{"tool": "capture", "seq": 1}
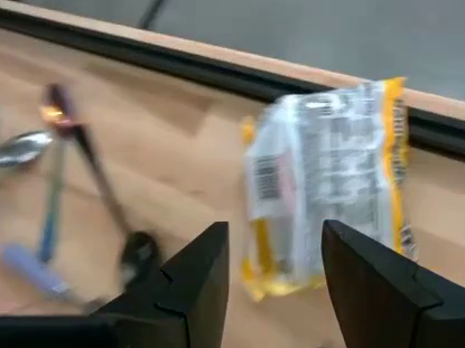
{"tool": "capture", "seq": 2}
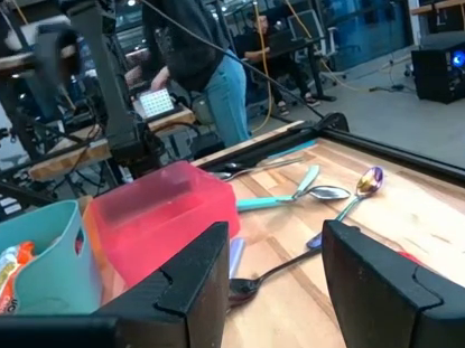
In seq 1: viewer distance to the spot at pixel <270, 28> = 109 cm
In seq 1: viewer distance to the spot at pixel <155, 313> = 6 cm
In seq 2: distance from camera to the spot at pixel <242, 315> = 36 cm
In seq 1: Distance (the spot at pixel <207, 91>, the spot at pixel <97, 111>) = 12 cm
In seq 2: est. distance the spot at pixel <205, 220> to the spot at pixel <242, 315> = 16 cm
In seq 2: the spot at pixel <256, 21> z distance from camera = 438 cm
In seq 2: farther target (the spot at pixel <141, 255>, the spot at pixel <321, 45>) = The spot at pixel <321, 45>
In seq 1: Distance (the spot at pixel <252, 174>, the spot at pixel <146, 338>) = 20 cm
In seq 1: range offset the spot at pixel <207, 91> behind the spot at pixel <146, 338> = 29 cm
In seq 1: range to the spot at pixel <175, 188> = 31 cm
